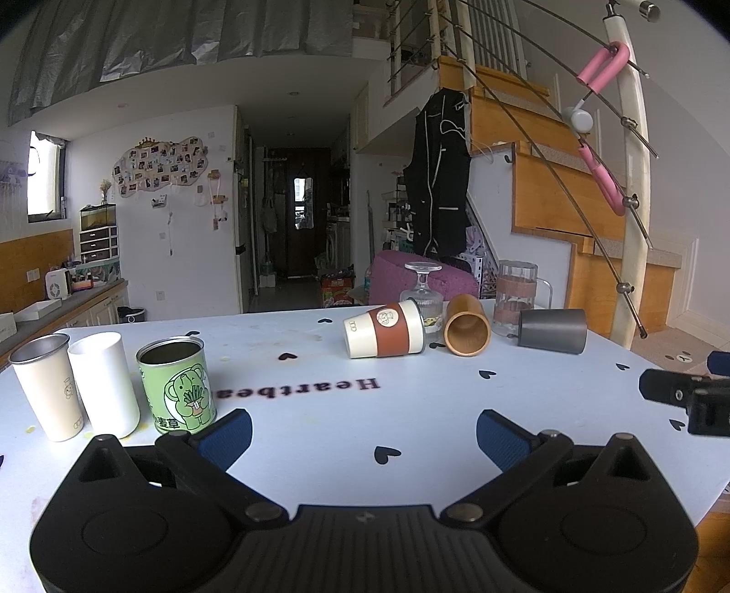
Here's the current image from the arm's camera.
- the surface at 236,495 vs the surface at 418,470 nearer: The surface at 236,495.
- camera-to-surface at 455,340 distance: 19.3 inches.
- proximity winner the surface at 257,385 vs the surface at 221,193: The surface at 257,385.
- the surface at 607,341 observed depth: 20.7 inches.
